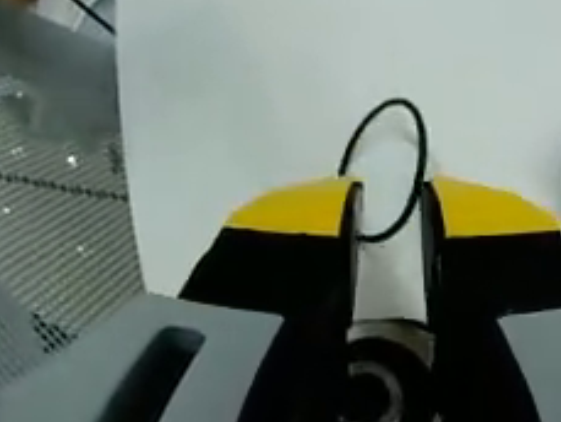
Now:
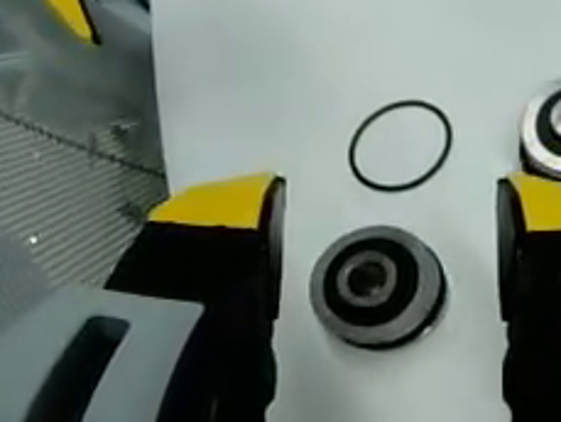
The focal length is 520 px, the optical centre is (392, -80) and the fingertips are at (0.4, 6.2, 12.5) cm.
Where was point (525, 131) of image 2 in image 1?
out of view
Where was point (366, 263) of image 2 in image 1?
[366, 375]
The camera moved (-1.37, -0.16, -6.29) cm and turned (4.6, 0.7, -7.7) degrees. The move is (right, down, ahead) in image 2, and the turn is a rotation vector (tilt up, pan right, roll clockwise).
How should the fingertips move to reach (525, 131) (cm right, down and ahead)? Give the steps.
Match in image 1: out of view, so can't triangulate
Estimated depth ≈ 16.3 cm
Right of the camera ≈ 4.6 cm
Down from the camera ≈ 7.2 cm
From the fingertips = (right, down, depth) − fingertips = (4.6, 7.2, 16.3) − (0.4, 6.2, 12.5) = (4.2, 1.0, 3.8) cm
Between the fingers? no
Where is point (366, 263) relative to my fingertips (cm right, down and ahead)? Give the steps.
Match in image 1: (366, 375)
Lens distortion: too large to triangulate
Estimated depth ≈ 13.6 cm
Right of the camera ≈ -0.8 cm
Down from the camera ≈ 10.7 cm
From the fingertips = (right, down, depth) − fingertips = (-0.8, 10.7, 13.6) − (0.4, 6.2, 12.5) = (-1.2, 4.5, 1.1) cm
Between the fingers? no
